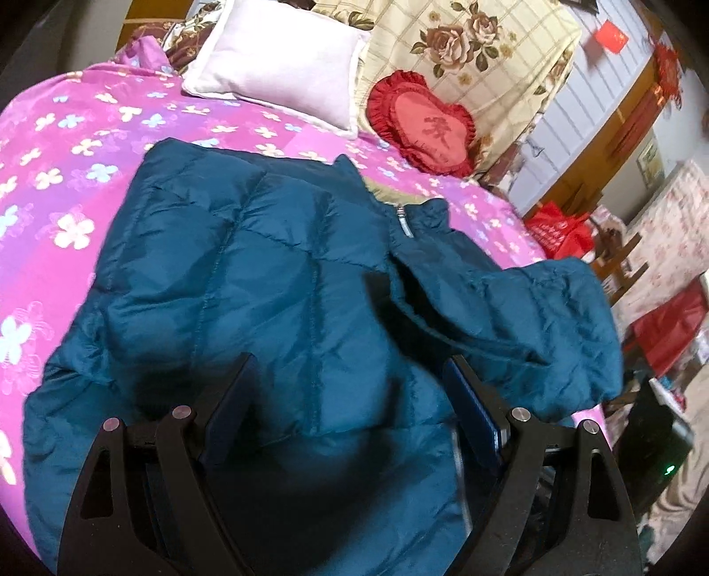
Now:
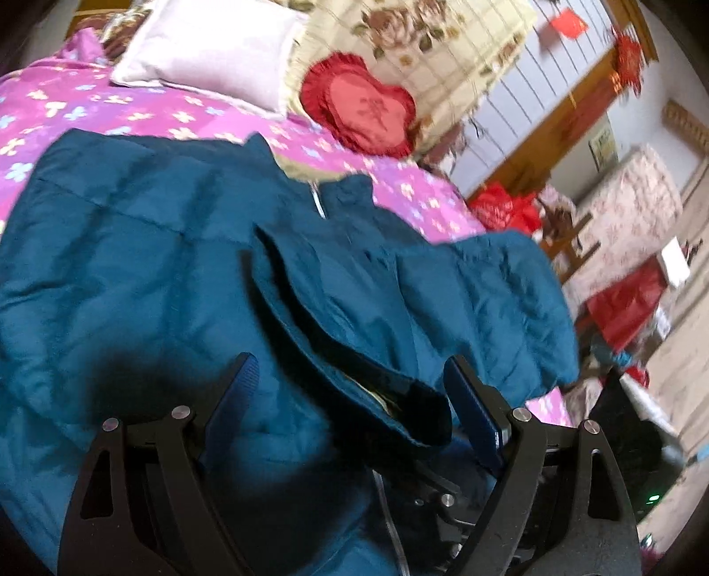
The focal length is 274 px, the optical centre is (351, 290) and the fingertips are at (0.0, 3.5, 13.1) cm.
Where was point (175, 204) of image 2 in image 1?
[300, 225]
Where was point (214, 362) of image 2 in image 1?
[350, 370]
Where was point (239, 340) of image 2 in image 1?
[370, 351]
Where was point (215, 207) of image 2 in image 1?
[335, 230]
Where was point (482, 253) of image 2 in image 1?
[548, 278]
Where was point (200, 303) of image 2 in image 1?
[333, 318]
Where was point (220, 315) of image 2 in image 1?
[353, 329]
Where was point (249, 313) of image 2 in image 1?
[377, 328]
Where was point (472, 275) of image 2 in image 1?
[541, 299]
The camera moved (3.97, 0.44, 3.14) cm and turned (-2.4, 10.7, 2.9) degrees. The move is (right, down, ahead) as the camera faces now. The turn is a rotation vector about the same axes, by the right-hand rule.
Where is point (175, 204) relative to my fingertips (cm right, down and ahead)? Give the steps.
Match in image 1: (300, 225)
Lens distortion: too large to triangulate
Depth ≈ 14.3 cm
Right of the camera ≈ -11.3 cm
Down from the camera ≈ -5.5 cm
From the fingertips = (right, down, depth) - fingertips = (-11.3, -5.5, 14.3) - (0.0, 3.5, 13.1) = (-11.3, -9.0, 1.2) cm
Between the fingers? no
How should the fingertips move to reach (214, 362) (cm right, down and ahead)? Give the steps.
Match in image 1: (350, 370)
Lens distortion: too large to triangulate
Depth ≈ 11.7 cm
Right of the camera ≈ -6.6 cm
Down from the camera ≈ 3.5 cm
From the fingertips = (right, down, depth) - fingertips = (-6.6, 3.5, 11.7) - (0.0, 3.5, 13.1) = (-6.6, 0.0, -1.4) cm
Between the fingers? no
